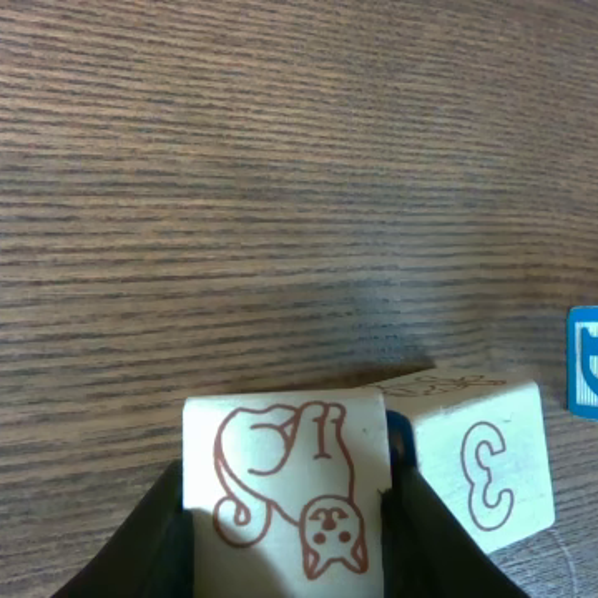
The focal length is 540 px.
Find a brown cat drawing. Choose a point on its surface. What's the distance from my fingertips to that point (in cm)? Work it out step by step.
Where the fingertips would meet: at (290, 491), depth ≈ 9.5 cm
Brown cat drawing: at (288, 479), depth ≈ 8.0 cm
Ahead = object depth − fingertip depth = 8.0 − 9.5 = -1.5 cm
Right of the fingertips ≈ 0.0 cm
Down from the fingertips ≈ -0.7 cm
Distance = √(ahead² + right² + down²) = √((-1.5)² + 0.0² + (-0.7)²) = 1.7 cm
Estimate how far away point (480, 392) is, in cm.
10.4
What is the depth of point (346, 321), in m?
0.122
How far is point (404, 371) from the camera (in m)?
0.128
